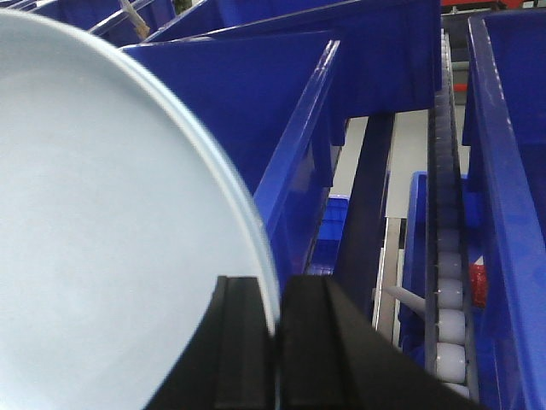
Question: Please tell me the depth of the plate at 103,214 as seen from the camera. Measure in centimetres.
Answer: 14.2 cm

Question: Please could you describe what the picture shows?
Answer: A dark gripper is at the bottom edge beside a large, smooth white round object, with dark blue panels or bins and a row of pale rollers behind.

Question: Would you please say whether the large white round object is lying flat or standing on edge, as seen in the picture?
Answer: It appears tilted up on its edge, with its broad white face toward the camera.

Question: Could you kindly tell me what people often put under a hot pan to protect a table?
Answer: A trivet or heat-proof mat.

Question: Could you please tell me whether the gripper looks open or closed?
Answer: It looks closed or nearly closed.

